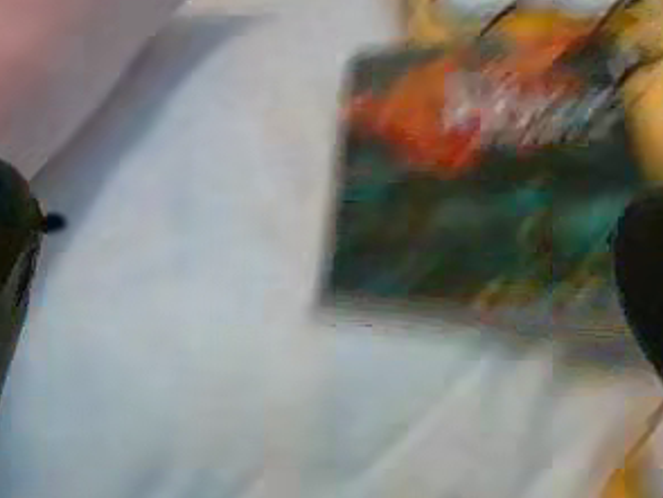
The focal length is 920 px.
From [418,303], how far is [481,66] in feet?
0.57

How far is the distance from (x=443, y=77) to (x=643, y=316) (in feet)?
1.30

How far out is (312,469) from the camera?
0.34 m

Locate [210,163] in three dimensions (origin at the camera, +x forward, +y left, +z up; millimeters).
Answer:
(458, 61, 43)

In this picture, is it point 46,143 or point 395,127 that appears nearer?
point 46,143

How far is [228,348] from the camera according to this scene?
364 millimetres

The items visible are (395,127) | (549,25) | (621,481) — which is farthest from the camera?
(549,25)

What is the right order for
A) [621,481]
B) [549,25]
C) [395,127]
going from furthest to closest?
[549,25], [395,127], [621,481]

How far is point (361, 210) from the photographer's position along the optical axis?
16.28 inches

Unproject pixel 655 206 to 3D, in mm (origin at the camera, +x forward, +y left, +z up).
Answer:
(100, -34, 5)

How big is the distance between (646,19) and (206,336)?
1.136ft

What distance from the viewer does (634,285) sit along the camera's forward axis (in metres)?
0.10

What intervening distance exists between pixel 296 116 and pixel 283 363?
177 mm

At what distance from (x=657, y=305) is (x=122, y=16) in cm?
38.0

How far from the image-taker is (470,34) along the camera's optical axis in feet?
1.87

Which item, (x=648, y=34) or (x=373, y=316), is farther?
(x=648, y=34)

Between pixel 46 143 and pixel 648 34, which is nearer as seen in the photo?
pixel 46 143

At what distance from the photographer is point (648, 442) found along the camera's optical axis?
13.32 inches

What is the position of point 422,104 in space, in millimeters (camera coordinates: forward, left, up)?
(472, -47, 74)

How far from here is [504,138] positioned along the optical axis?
44.1cm

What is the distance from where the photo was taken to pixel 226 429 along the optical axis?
1.140 feet

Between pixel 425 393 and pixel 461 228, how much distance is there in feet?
0.25

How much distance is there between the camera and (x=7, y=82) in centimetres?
34.1
